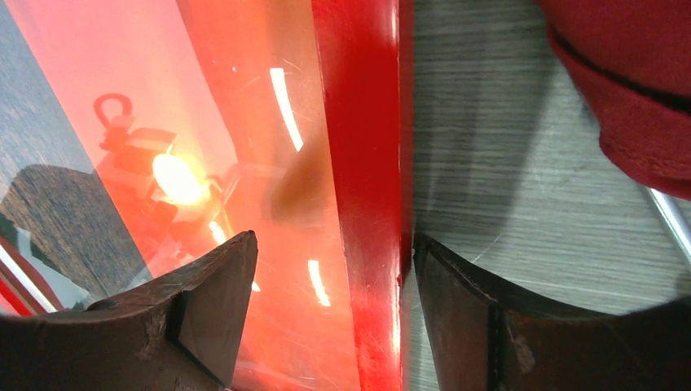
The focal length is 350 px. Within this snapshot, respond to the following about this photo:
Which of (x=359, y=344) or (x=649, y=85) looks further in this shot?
(x=359, y=344)

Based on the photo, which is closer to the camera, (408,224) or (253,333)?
(408,224)

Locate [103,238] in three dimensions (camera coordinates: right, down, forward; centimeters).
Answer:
(-15.0, 2.4, 22.0)

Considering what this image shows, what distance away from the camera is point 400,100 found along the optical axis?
99 mm

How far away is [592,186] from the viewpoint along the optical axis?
0.117 m

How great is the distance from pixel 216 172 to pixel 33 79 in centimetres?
9.7

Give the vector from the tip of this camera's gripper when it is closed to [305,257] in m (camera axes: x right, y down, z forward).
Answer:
(-0.014, 0.010, 0.024)

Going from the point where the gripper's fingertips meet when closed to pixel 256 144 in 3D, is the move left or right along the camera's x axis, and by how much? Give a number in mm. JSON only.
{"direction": "left", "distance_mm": 32}

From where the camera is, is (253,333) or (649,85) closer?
(649,85)

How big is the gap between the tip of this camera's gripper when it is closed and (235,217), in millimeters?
55

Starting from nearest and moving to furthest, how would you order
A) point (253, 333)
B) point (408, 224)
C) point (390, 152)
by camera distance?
1. point (390, 152)
2. point (408, 224)
3. point (253, 333)

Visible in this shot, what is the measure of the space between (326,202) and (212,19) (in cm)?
8.0

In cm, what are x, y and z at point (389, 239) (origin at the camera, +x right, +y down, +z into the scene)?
(1.7, 1.4, 12.4)

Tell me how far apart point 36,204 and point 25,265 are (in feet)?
0.305

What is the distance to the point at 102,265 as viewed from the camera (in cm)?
24.0

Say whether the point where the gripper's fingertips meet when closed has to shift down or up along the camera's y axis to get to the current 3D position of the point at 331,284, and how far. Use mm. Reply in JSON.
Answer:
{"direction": "down", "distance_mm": 25}

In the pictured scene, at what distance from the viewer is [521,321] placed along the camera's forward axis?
6.3 cm

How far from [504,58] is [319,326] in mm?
164

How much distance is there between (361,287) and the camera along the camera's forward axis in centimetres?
14.3

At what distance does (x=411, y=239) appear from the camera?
0.141 meters

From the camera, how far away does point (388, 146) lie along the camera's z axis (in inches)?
4.15

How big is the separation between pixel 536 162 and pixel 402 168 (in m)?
0.047

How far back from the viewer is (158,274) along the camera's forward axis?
223 millimetres

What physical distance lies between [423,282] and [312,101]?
8.0 centimetres

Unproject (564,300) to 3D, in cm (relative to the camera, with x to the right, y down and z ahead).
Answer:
(9.4, 4.2, 14.7)

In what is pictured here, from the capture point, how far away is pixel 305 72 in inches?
4.81

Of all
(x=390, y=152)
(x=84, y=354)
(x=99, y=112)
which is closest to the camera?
(x=84, y=354)
